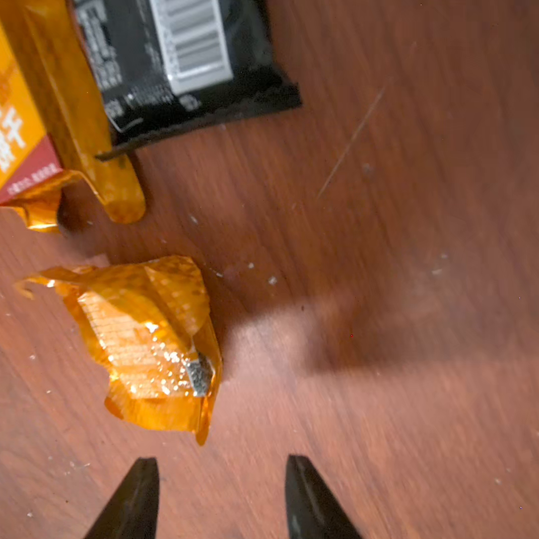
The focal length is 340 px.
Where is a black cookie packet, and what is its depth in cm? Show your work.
Location: (188, 72)
Endpoints: (93, 73), (270, 43)
Span in the image = sqrt((270 - 93)^2 + (73 - 43)^2) = 180 px
Actual span: about 3.9 cm
Depth = focal length * actual span / span in the image = 340 * 3.9 / 180 = 7.4 cm
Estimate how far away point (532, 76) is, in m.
0.07
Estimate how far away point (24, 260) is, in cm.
12.2
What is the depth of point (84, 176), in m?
0.09
